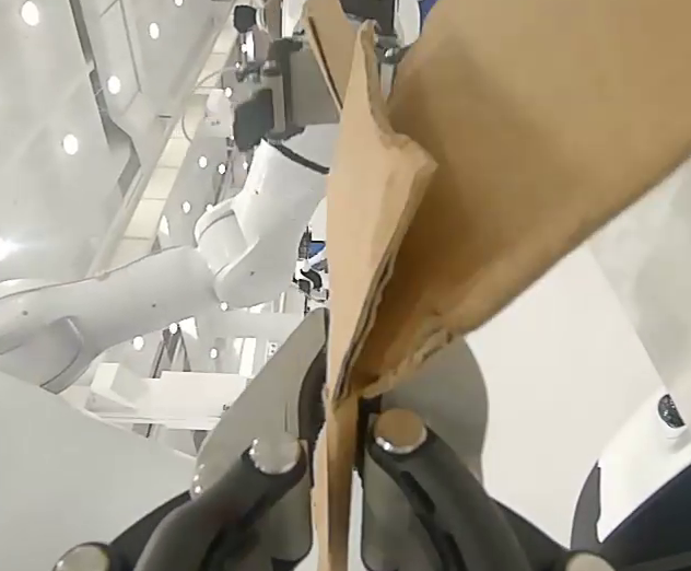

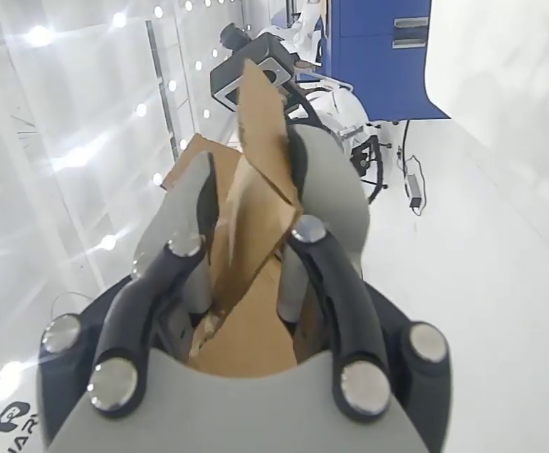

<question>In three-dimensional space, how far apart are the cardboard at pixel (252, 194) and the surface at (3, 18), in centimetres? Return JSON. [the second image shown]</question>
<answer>{"estimate_cm": 449.5}</answer>
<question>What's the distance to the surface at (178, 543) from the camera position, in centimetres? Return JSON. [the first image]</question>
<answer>{"estimate_cm": 7.0}</answer>
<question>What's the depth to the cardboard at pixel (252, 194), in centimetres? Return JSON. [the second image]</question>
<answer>{"estimate_cm": 11.1}</answer>
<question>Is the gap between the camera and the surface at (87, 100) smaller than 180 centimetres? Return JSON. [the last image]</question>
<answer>{"estimate": false}</answer>
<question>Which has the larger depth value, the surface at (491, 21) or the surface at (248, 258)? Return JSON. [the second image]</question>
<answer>{"estimate": "surface at (491, 21)"}</answer>
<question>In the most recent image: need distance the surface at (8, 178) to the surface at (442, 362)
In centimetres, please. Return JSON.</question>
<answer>{"estimate_cm": 423.7}</answer>
